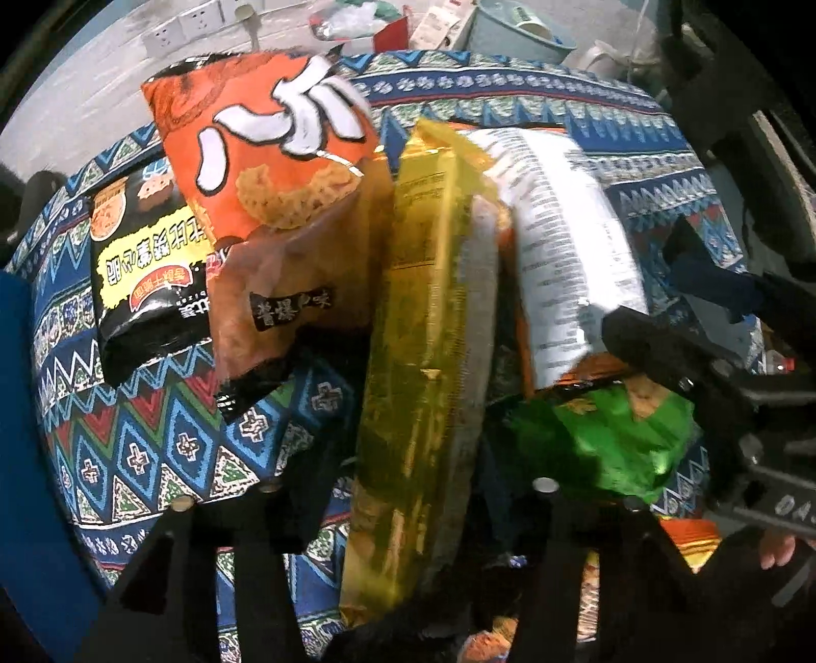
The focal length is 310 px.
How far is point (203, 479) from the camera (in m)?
0.114
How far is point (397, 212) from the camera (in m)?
0.109
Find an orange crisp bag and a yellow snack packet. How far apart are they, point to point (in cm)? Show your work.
Orange crisp bag: at (275, 203), depth ≈ 7.8 cm
Yellow snack packet: at (423, 326), depth ≈ 9.6 cm
Gap across the image ≈ 5.5 cm
Depth gap = 9.6 - 7.8 = 1.8 cm
Total distance = sqrt(gap across the image^2 + depth gap^2) = sqrt(5.5^2 + 1.8^2) = 5.8 cm
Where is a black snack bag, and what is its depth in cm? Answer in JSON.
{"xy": [148, 270], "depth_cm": 9.5}
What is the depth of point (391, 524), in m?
0.089
